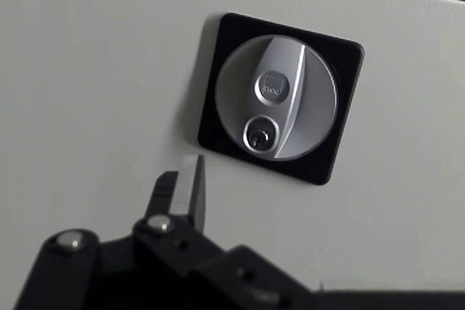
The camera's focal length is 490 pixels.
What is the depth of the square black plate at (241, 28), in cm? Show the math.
Actual size ≈ 8.6 cm
Edge pixels: (209, 78), (347, 116)
Size in pixels = √((347 − 209)² + (116 − 78)²) = 143 px
Depth = focal length × actual size / size in pixels = 490 × 8.6 / 143 = 29.5 cm
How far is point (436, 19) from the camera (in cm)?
25.8
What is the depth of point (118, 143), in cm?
33.5
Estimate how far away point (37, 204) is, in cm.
36.8
